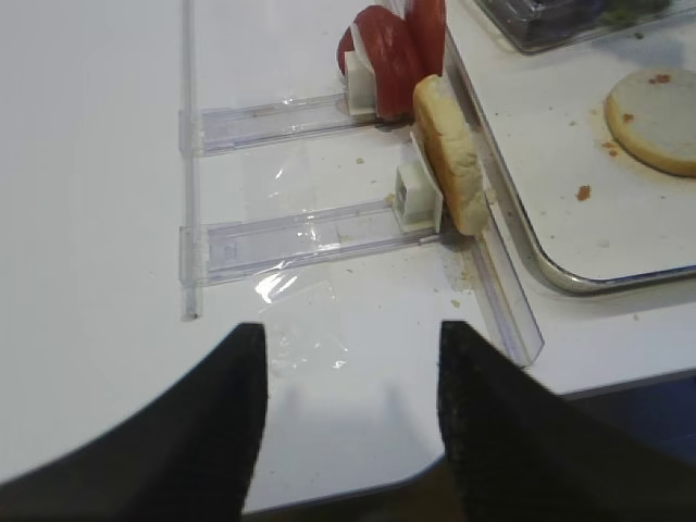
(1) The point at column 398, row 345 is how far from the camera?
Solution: 0.324 m or so.
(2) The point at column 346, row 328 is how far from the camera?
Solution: 0.332 m or so.
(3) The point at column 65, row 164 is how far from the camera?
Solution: 0.418 m or so.
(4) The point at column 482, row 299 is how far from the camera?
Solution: 0.335 m or so.
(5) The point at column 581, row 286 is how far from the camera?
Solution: 0.316 m or so.
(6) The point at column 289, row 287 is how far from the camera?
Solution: 0.351 m or so.
